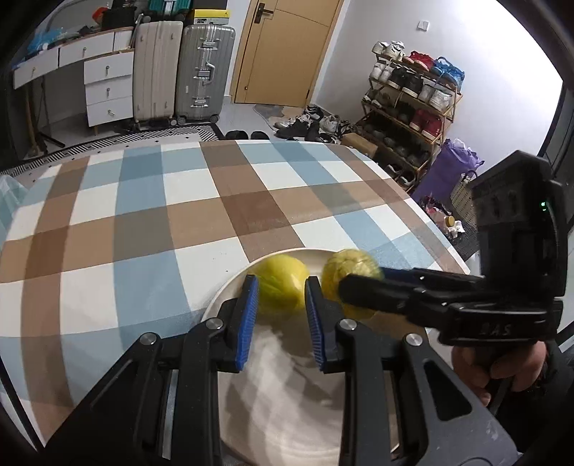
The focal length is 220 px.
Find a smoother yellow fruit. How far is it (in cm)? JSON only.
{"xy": [282, 274], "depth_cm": 15.0}
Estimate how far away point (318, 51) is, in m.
1.885
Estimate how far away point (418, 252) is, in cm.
28.2
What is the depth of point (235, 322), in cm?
8.4
